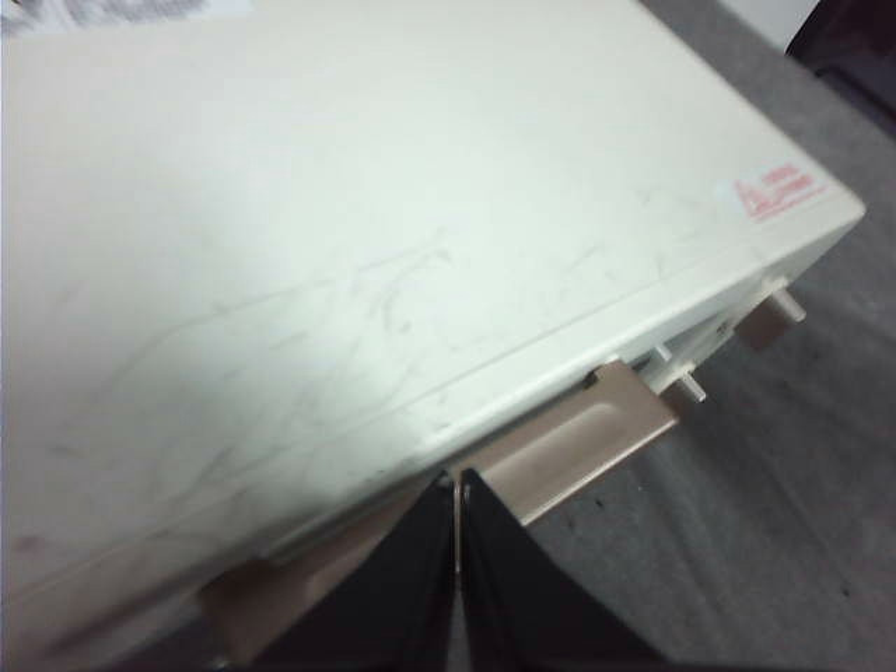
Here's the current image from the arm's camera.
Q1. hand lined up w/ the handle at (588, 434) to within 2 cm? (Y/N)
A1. N

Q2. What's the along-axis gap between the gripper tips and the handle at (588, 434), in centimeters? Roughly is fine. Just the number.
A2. 4

